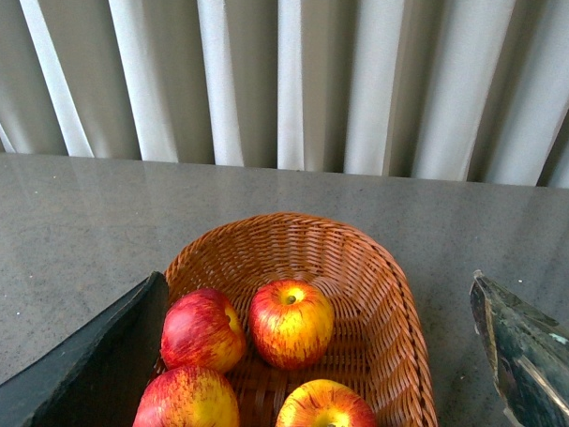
What's the straight-line gap from fingertip to the wicker basket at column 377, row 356? A rough figure will do.

about 25 cm

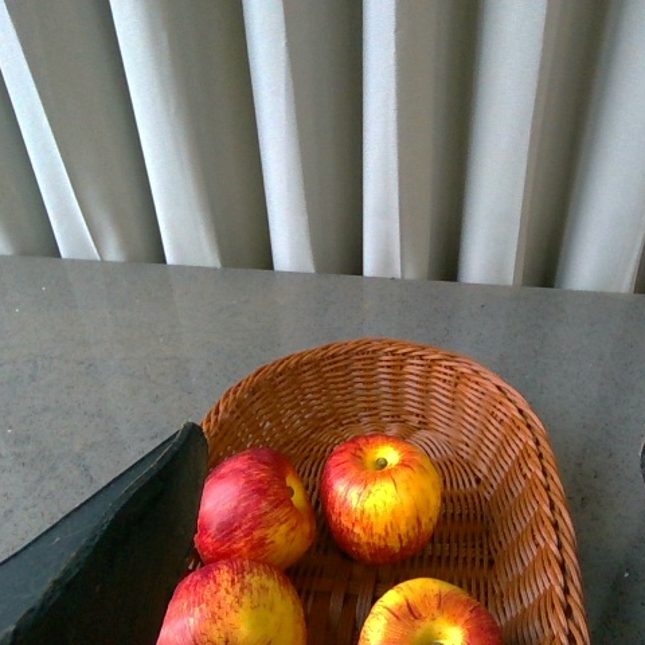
What's the straight-line gap from fingertip to the wicker basket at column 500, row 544? A rough figure will do.

about 26 cm

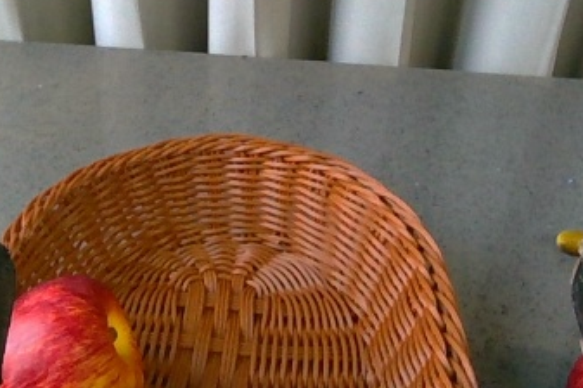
What's the straight-line gap from fingertip to the wicker basket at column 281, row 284? A rough figure will do.

about 31 cm

